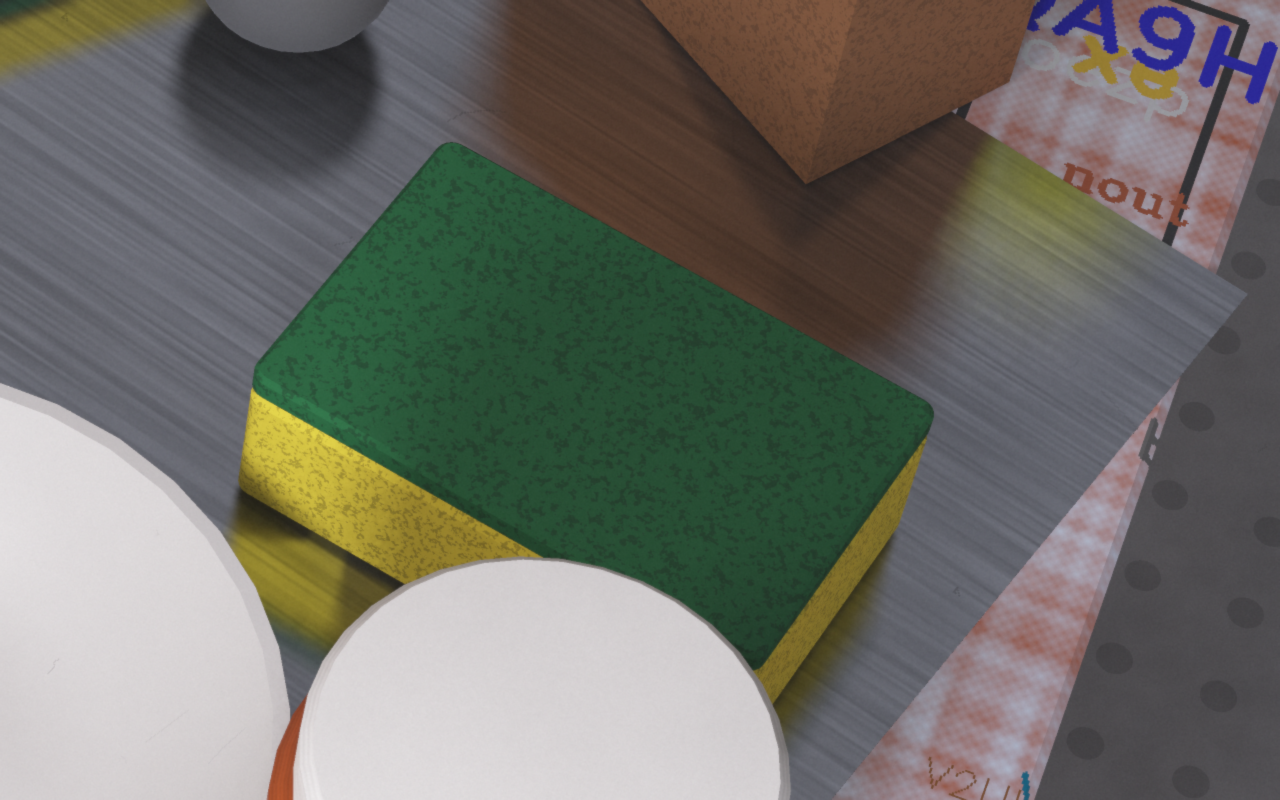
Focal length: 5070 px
Camera distance of the spot at pixel (x=868, y=125)? Answer: I'd say 1.020 metres.
In the actual world, the spot at pixel (x=354, y=125) is how far from the spot at pixel (x=545, y=236)? Answer: About 0.074 metres apart.
If I'm looking through this camera, how far away is the spot at pixel (x=354, y=125)? Answer: Maybe 1.015 metres.
Tell me how far into the scene the sponge located at (x=577, y=416) sits, measured from the camera. Answer: Looks like 0.933 metres.
I want to know how far the sponge located at (x=577, y=416) is from the spot at pixel (x=776, y=582). Answer: About 0.050 metres apart.
How much is the distance from the spot at pixel (x=861, y=275) to the spot at pixel (x=868, y=125)? Answer: It's about 0.032 metres.
